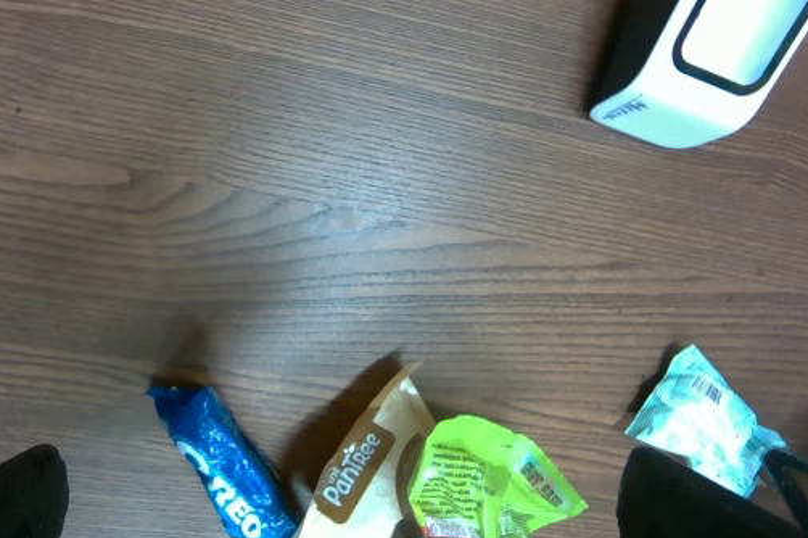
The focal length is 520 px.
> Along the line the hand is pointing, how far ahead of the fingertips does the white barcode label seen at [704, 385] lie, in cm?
26.5 centimetres.
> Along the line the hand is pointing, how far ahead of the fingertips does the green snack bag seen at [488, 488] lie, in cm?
15.6 centimetres.
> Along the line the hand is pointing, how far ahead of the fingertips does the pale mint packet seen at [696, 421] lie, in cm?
24.8 centimetres.
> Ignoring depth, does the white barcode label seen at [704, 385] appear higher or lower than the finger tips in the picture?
Higher.
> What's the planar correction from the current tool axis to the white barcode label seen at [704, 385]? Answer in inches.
Right 11.5 inches, down 6.9 inches.
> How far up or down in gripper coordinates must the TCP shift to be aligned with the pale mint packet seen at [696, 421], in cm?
Down 19.6 centimetres.
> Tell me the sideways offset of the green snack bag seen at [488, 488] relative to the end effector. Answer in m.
Right 0.092 metres.
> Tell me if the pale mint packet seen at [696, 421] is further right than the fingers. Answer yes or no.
Yes.
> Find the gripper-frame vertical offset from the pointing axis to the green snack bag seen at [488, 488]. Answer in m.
Down 0.169 metres.
